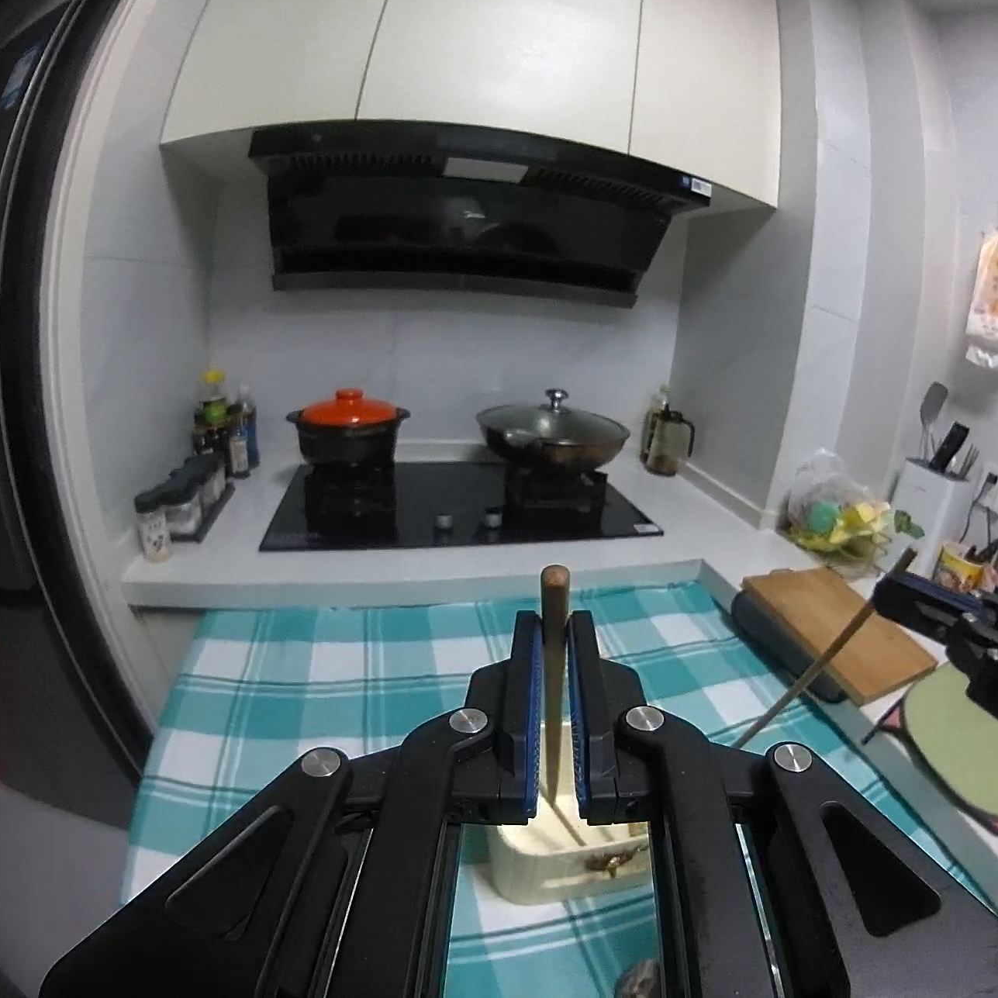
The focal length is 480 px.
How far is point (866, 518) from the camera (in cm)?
75.8
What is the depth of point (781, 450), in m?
0.920
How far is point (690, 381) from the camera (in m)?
1.219
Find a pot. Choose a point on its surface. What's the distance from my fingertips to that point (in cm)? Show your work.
Where the fingertips would meet: pixel (548, 628), depth ≈ 13.1 cm
Pot: pixel (550, 436), depth ≈ 87.9 cm
Ahead = object depth − fingertip depth = 87.9 − 13.1 = 74.8 cm
Right of the fingertips ≈ 0.3 cm
Down from the fingertips ≈ -15.9 cm
Total distance = √(ahead² + right² + down²) = √(74.8² + 0.3² + (-15.9)²) = 76.5 cm
